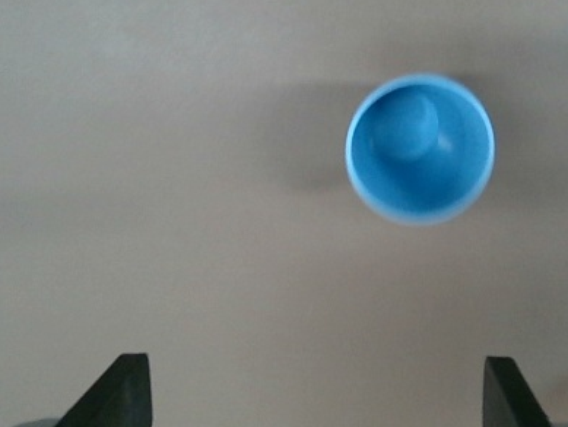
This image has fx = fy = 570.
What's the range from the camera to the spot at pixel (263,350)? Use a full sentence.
The photo places the spot at pixel (263,350) at a depth of 473 millimeters.

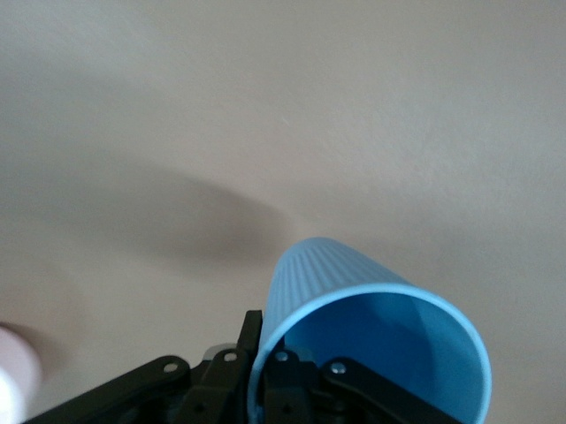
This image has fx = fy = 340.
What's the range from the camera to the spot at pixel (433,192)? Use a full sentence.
The photo places the spot at pixel (433,192) at a depth of 287 millimeters.

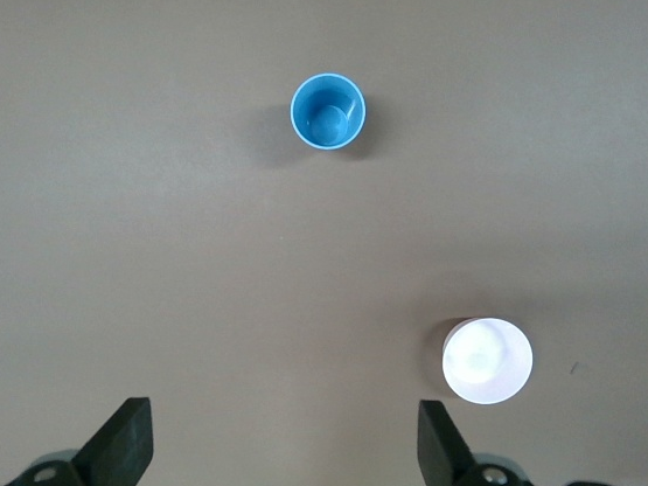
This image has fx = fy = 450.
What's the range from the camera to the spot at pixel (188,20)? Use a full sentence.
The photo places the spot at pixel (188,20) at a depth of 598 millimeters.

